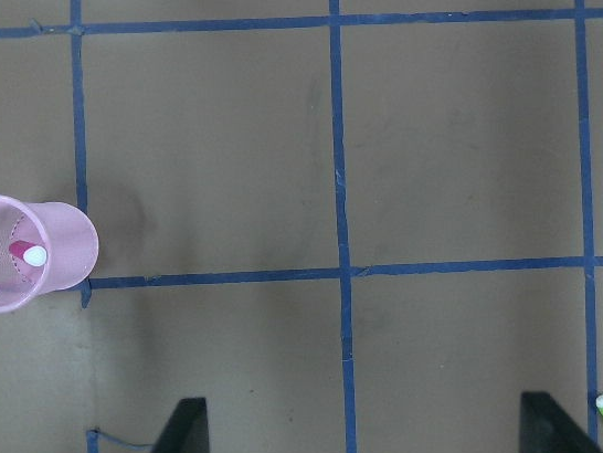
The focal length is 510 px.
(1) Say which is nearer to the lens: pixel (310, 21) or the cup at (61, 248).
Solution: cup at (61, 248)
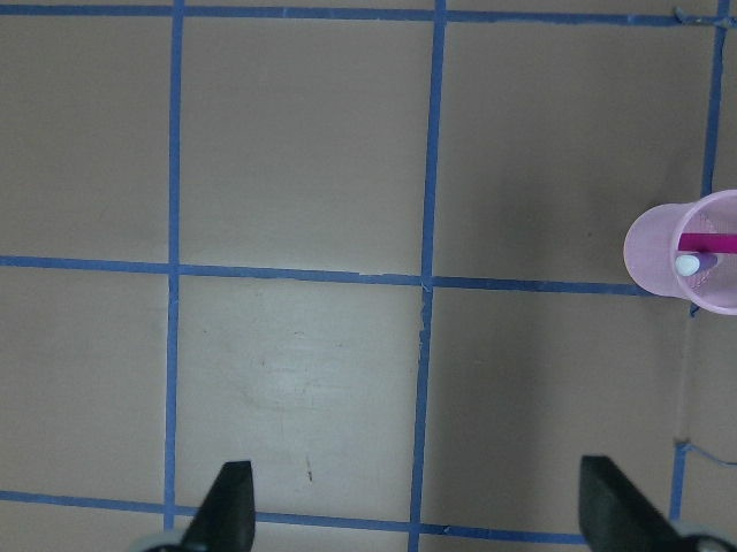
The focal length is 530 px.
(2) Say which is nearer to the lens: the cup at (652, 258) or pixel (326, 315).
Solution: cup at (652, 258)
